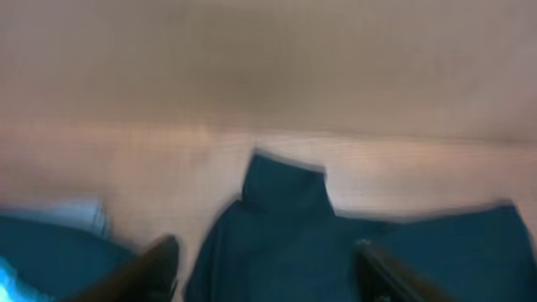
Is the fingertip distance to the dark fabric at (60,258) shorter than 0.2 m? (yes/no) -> no
